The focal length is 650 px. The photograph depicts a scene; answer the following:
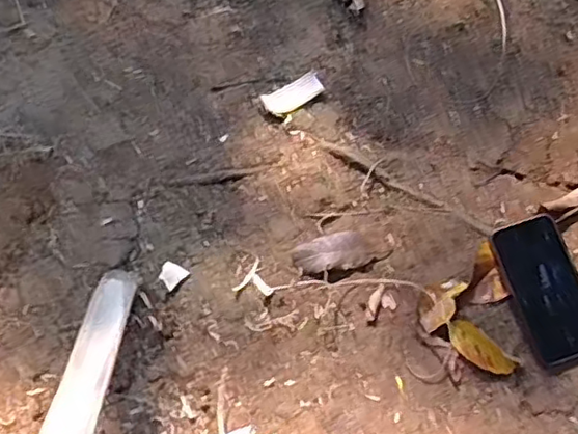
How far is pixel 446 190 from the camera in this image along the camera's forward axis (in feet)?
2.31

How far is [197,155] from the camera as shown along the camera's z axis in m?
0.73

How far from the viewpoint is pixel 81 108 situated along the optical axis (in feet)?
2.43

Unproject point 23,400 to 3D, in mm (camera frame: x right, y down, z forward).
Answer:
(-252, 174, 629)

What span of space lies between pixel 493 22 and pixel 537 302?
0.36 metres

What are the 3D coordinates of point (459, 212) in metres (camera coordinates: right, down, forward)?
(0.185, -0.005, 0.693)

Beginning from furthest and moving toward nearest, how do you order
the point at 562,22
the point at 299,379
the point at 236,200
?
the point at 562,22
the point at 236,200
the point at 299,379

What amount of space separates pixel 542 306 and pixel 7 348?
0.54m

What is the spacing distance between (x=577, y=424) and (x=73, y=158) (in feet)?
1.93

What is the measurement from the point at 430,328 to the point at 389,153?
8.01 inches

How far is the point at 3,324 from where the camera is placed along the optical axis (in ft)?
2.15

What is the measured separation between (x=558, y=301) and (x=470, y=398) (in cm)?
13.6

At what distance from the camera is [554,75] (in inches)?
29.82

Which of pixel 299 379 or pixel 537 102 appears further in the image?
pixel 537 102

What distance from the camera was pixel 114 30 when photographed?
31.15 inches

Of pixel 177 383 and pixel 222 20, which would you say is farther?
pixel 222 20

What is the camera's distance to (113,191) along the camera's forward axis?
0.70 meters

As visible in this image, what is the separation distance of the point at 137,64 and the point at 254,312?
0.33 m

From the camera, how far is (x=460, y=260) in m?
0.68

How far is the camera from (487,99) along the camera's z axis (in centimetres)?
75.0

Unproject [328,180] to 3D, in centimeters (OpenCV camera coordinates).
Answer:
(4.3, -4.0, 70.8)

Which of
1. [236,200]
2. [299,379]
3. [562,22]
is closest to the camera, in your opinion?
[299,379]

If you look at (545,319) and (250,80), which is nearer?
(545,319)
